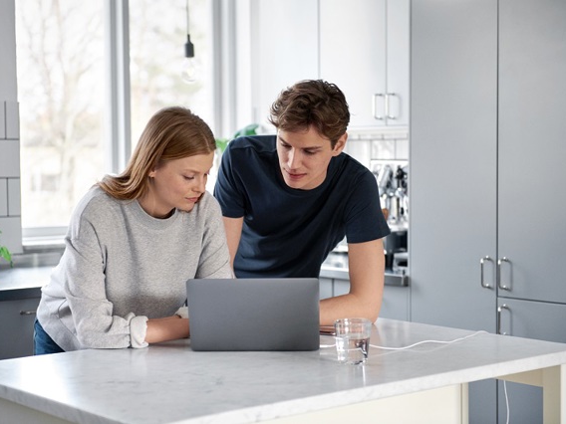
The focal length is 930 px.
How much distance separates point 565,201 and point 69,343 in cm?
191

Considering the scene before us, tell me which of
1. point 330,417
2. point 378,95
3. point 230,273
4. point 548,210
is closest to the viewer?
point 330,417

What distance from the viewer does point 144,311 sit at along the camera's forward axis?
221cm

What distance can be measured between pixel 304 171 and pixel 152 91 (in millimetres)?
2425

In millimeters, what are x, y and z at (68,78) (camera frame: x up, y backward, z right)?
(629, -4343, -1008)

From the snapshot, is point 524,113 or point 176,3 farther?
point 176,3

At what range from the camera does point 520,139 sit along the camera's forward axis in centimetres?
344

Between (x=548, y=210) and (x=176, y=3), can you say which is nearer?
(x=548, y=210)

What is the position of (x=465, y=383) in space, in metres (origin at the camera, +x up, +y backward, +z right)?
(-0.40, -2.18, 0.43)

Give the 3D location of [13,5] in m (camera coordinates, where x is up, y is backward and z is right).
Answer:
(0.87, -3.91, -1.14)

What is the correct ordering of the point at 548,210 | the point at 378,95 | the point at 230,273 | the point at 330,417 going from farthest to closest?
1. the point at 378,95
2. the point at 548,210
3. the point at 230,273
4. the point at 330,417

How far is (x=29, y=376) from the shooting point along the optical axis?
1.81m

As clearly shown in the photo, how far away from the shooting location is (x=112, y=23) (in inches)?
176

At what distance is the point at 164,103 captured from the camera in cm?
471

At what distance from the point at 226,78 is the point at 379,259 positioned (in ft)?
8.84

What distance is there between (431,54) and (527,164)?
2.10 feet

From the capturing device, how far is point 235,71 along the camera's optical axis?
5.02 metres

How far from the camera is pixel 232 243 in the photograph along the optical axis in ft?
8.56

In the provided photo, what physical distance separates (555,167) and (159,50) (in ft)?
7.22

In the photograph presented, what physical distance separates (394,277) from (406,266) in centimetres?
18

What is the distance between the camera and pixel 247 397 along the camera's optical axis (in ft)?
5.28

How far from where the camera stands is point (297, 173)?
7.90 feet

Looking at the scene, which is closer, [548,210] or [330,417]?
[330,417]
